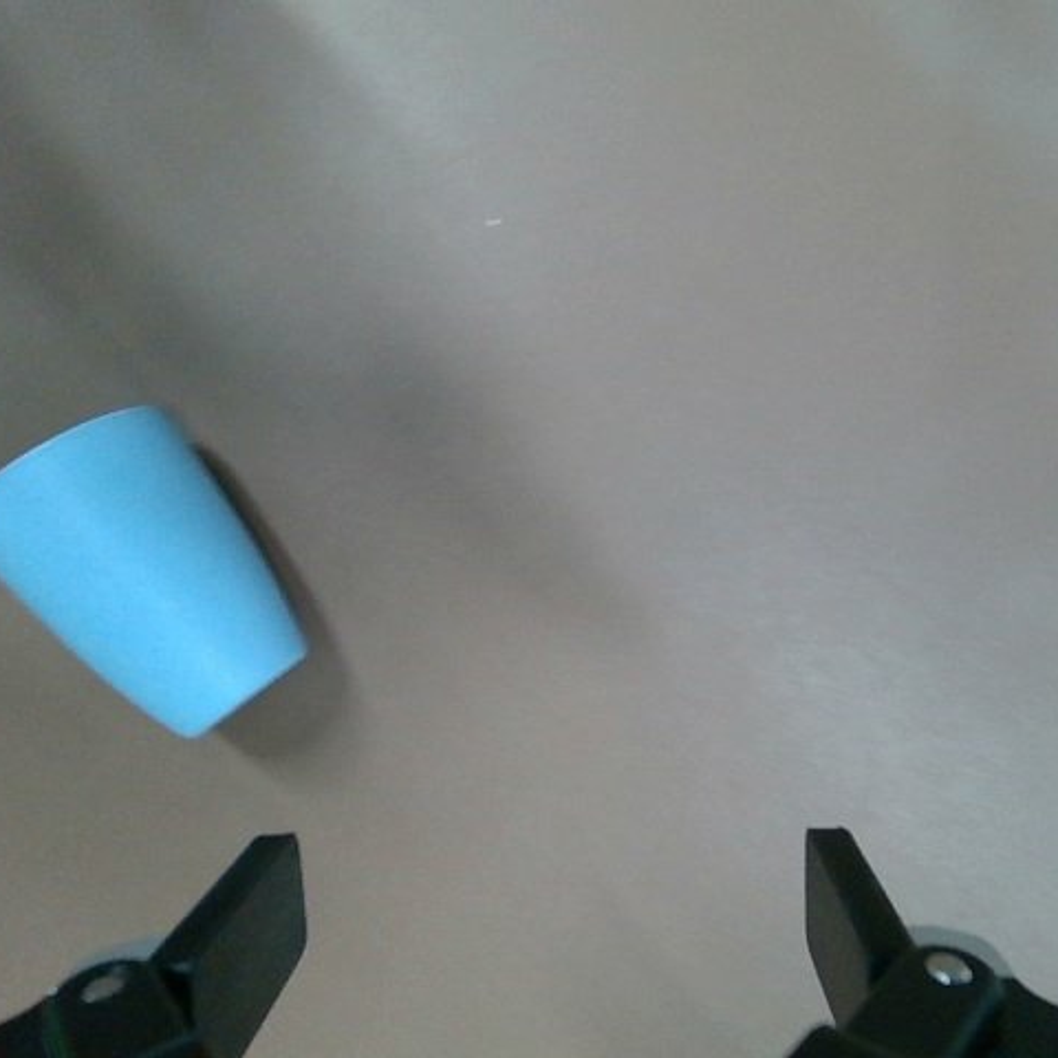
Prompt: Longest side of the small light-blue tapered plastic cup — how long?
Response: Around 0.103 m, longest side.

